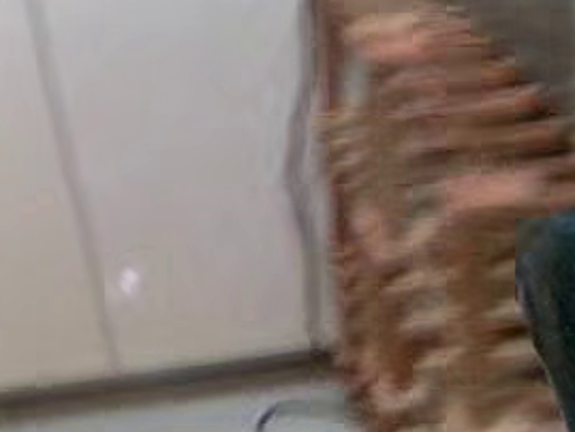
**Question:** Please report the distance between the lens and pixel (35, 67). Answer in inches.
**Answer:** roughly 36 inches

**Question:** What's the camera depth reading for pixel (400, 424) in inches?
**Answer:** roughly 34 inches

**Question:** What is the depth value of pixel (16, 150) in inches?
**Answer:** roughly 37 inches

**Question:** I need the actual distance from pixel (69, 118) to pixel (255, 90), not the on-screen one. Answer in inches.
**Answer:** roughly 8 inches

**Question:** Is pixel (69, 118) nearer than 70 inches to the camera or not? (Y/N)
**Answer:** Y

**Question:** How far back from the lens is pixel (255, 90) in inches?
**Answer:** roughly 38 inches

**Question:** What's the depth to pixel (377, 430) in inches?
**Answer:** roughly 35 inches

